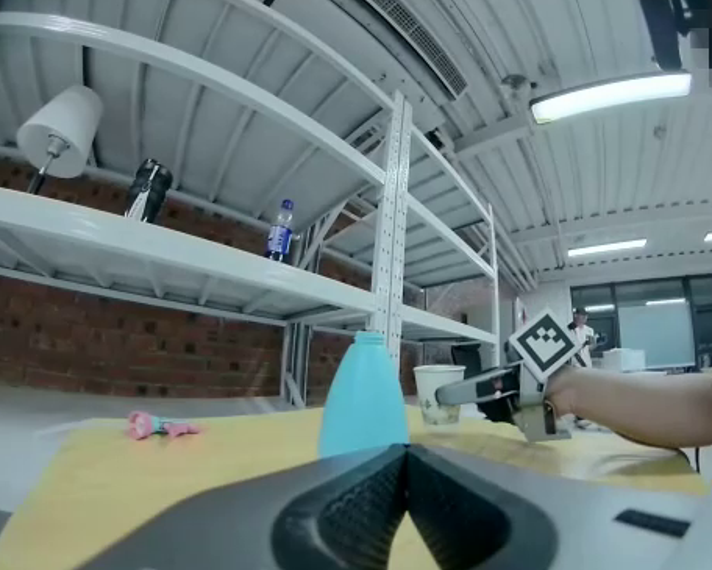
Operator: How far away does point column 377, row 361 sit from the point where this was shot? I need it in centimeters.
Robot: 18.5
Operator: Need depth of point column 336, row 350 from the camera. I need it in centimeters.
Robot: 128.6
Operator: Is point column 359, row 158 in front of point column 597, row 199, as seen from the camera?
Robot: yes
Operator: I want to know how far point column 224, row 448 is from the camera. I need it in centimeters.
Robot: 22.6
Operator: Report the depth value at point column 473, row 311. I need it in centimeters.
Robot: 217.8
